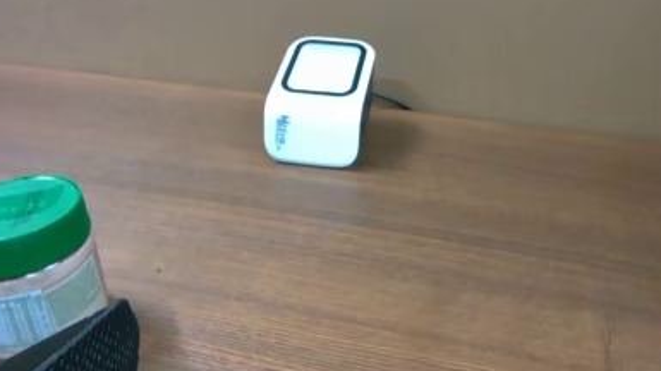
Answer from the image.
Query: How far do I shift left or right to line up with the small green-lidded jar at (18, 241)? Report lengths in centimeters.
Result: left 18.8
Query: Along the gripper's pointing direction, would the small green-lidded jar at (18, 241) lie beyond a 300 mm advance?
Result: No.
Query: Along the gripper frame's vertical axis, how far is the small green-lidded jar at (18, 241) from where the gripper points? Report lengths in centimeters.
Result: down 8.8
